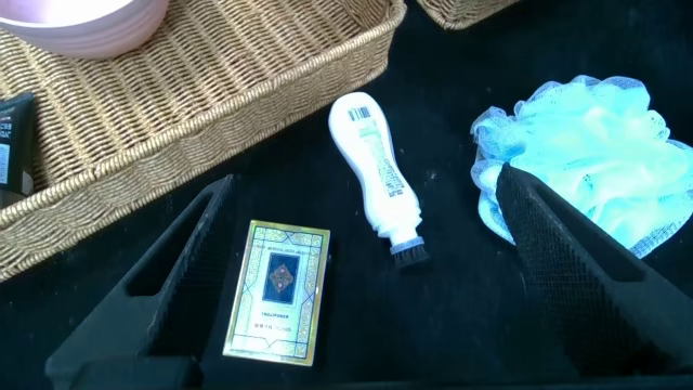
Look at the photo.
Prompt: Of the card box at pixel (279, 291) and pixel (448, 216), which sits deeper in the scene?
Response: pixel (448, 216)

